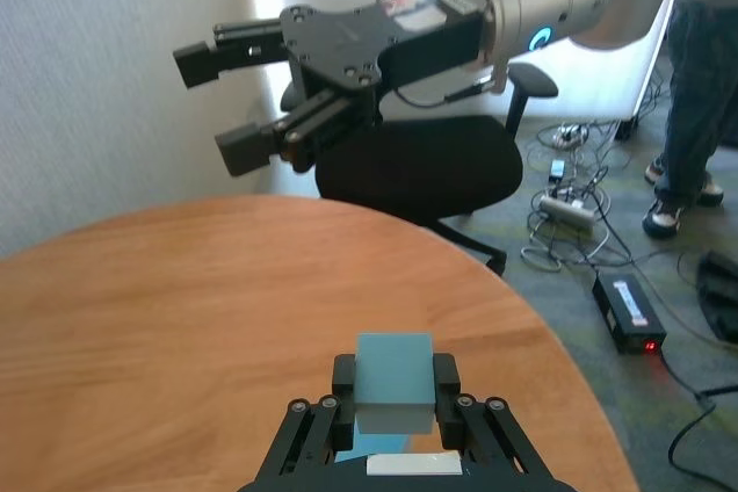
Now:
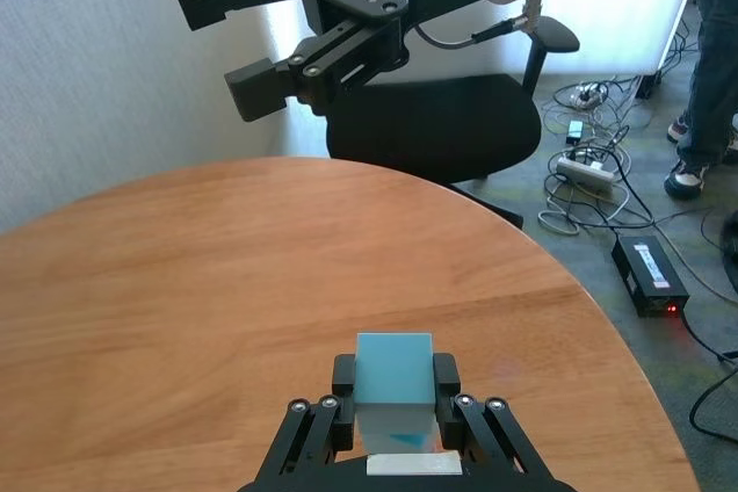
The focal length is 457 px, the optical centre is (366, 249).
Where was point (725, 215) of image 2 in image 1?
[700, 255]
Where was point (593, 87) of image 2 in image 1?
[574, 128]
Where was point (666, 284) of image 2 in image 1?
[644, 322]
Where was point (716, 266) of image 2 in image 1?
[692, 304]
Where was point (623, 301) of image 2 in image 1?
[603, 337]
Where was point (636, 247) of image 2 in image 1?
[615, 285]
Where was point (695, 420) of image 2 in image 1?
[673, 458]
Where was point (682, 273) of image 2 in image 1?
[660, 311]
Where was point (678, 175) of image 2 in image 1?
[655, 215]
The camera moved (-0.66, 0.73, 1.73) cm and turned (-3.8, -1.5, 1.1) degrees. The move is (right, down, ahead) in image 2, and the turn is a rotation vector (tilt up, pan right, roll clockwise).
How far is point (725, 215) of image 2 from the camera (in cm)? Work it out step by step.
Match in image 1: (700, 255)
Lens distortion: small
Without the rotation = (700, 255) rotated by (3.8, 1.5, -1.1) degrees = (719, 218)
Parallax in x = 719 - 725 = -6 px, too small to triangulate
Estimated depth ≈ 139.2 cm
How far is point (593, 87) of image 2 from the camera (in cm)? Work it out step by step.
Match in image 1: (574, 128)
Lens distortion: small
Without the rotation = (574, 128) rotated by (3.8, 1.5, -1.1) degrees = (590, 89)
Parallax in x = 590 - 593 = -3 px, too small to triangulate
Estimated depth ≈ 200.6 cm
